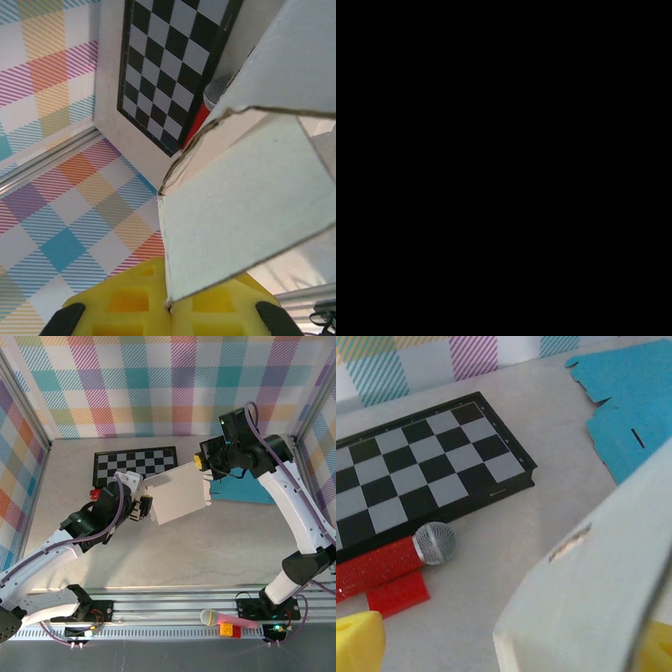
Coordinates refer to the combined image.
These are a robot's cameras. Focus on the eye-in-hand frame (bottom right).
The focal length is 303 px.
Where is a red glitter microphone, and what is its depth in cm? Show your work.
Pixel: (345, 578)
Edge pixels: (344, 562), (358, 594)
Apparent span = sqrt((358 - 344)^2 + (594 - 562)^2) = 35 px
Actual span ≈ 3.8 cm
Depth = focal length * actual span / apparent span = 303 * 3.8 / 35 = 32.9 cm
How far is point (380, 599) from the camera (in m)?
0.33
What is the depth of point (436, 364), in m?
0.53
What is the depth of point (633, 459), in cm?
42.2
